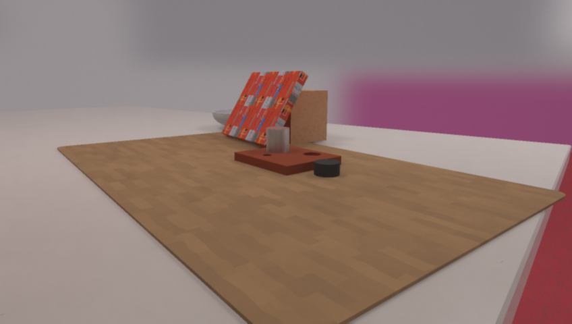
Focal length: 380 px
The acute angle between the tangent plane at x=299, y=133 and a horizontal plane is 90 degrees.
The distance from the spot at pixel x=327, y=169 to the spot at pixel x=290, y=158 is 60mm.
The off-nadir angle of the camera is 78 degrees.
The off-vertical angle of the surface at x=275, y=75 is 31 degrees.
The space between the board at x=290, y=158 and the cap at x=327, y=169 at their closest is 9mm.
